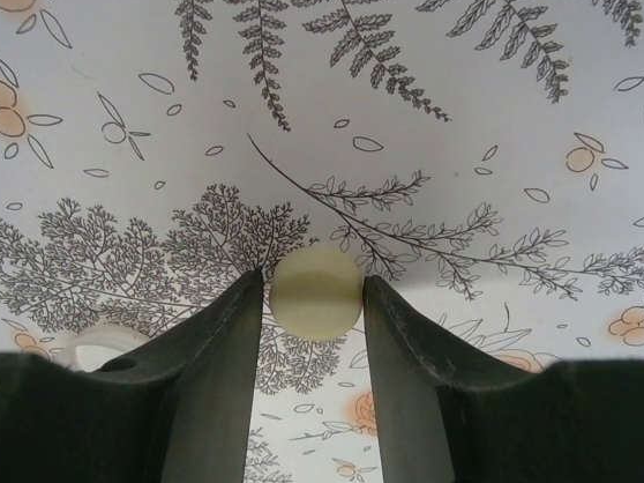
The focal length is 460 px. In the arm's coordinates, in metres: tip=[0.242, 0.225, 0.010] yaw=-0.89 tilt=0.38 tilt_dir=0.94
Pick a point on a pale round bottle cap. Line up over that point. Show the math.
Pale round bottle cap: at (313, 296)
Going straight down, the gripper lands at: (312, 281)
Offset right in the picture ≈ 0.001 m
Offset up in the picture ≈ 0.003 m
Picture right, in the arm's axes = (cos(yaw), sin(yaw)) = (cos(-0.89), sin(-0.89)) = (0.629, -0.777)
Picture up, in the arm's axes = (-sin(yaw), cos(yaw)) = (0.777, 0.629)
Move = offset right * picture right + offset up * picture up = 0.001 * (0.629, -0.777) + 0.003 * (0.777, 0.629) = (0.003, 0.001) m
Goal = tip + move = (0.242, 0.225) + (0.003, 0.001) = (0.245, 0.226) m
Distance to move = sqrt(0.003^2 + 0.001^2) = 0.003 m
Lined up before moving (within 0.02 m)? 0.003 < 0.02, so yes
